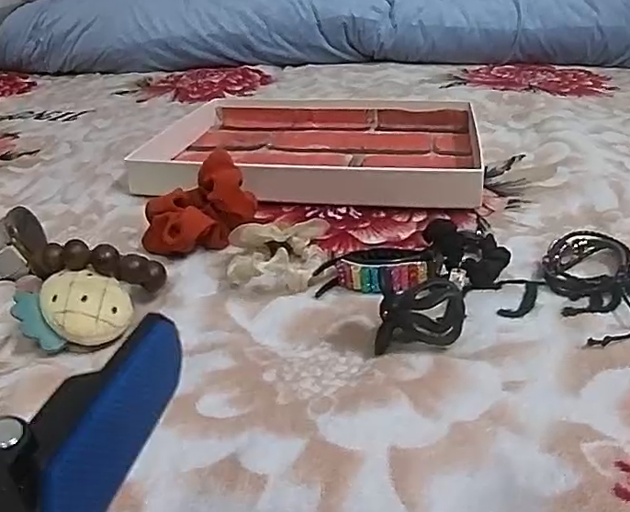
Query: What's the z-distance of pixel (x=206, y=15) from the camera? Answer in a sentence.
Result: The image puts pixel (x=206, y=15) at a depth of 42.4 inches.
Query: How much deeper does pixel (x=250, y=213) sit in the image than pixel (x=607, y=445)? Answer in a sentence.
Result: How much farther pixel (x=250, y=213) is than pixel (x=607, y=445) from the camera: 8.1 inches.
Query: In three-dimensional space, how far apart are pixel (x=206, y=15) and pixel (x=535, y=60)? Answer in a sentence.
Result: Taking depth into account, pixel (x=206, y=15) and pixel (x=535, y=60) are 26.4 inches apart.
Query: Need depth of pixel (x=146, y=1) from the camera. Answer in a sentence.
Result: By my estimate, pixel (x=146, y=1) is 45.1 inches from the camera.
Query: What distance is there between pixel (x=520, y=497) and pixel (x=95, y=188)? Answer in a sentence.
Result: The straight-line distance between pixel (x=520, y=497) and pixel (x=95, y=188) is 18.4 inches.
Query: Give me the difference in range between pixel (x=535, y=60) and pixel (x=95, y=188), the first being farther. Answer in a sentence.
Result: Taking pixel (x=95, y=188) as the reference, pixel (x=535, y=60) is farther away by 16.8 inches.
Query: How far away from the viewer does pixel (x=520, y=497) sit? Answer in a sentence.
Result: Relative to the camera, pixel (x=520, y=497) sits at a depth of 7.9 inches.
